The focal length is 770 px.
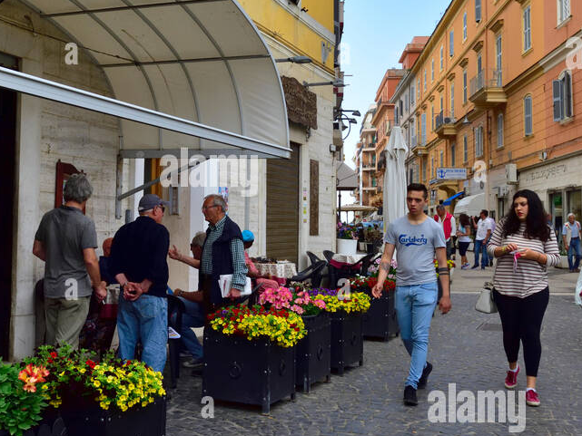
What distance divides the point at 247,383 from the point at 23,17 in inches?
168

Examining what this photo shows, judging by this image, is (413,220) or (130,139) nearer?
(413,220)

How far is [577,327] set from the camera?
1198 centimetres

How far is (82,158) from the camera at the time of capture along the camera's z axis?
27.6 ft

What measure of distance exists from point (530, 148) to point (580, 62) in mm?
6069

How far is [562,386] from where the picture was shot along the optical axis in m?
7.67

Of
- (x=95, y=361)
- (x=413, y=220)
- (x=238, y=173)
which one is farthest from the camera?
(x=238, y=173)

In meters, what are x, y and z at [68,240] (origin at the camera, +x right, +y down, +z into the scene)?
(-1.91, 0.20, 6.47)

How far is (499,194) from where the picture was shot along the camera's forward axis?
34268mm

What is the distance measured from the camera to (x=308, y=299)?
715 cm

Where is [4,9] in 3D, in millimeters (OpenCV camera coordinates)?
(-2776, -2024, 7223)

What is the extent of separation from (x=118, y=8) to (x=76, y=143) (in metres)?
1.54

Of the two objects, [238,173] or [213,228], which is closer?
[213,228]

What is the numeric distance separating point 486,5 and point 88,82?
103 ft

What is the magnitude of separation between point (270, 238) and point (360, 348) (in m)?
5.37

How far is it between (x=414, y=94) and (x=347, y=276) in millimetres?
53230

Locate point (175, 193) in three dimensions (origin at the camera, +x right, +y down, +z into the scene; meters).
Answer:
(-1.66, -0.35, 10.93)

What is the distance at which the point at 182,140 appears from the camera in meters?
9.09

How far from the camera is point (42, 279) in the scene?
750 centimetres

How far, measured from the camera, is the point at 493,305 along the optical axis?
705 cm

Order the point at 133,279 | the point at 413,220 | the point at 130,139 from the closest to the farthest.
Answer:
the point at 133,279, the point at 413,220, the point at 130,139

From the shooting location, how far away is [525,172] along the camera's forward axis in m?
31.2

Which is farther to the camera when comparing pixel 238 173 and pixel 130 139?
pixel 238 173
